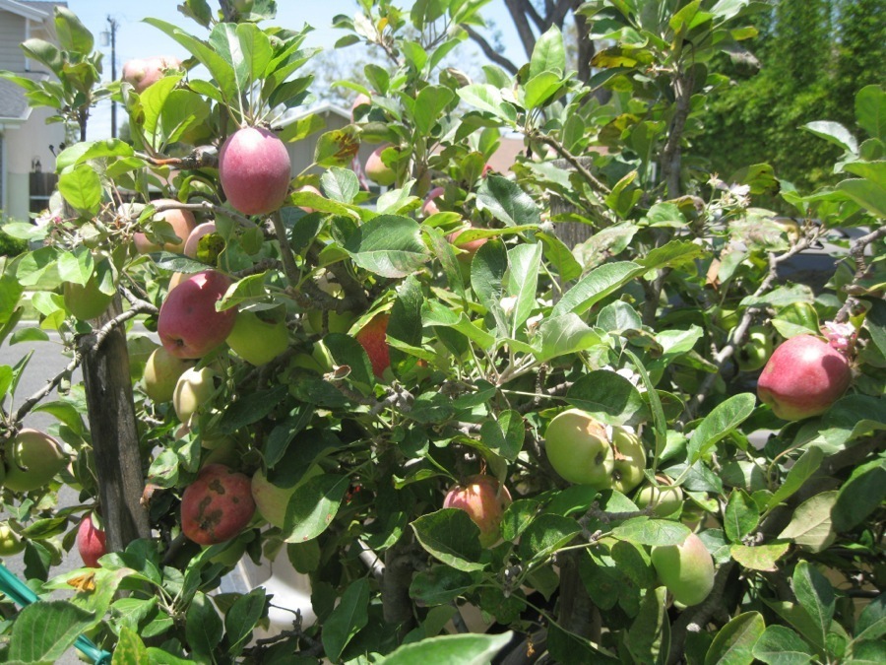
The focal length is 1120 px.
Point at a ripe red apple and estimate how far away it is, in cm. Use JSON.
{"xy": [803, 377], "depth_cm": 91.2}
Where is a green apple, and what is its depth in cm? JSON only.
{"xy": [580, 449], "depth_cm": 83.6}
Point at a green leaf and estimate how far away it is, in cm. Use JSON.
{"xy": [388, 246], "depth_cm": 80.3}
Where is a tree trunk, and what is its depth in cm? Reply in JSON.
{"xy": [114, 434], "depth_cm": 95.4}
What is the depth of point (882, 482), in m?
0.841
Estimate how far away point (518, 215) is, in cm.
96.3
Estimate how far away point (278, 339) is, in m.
0.857
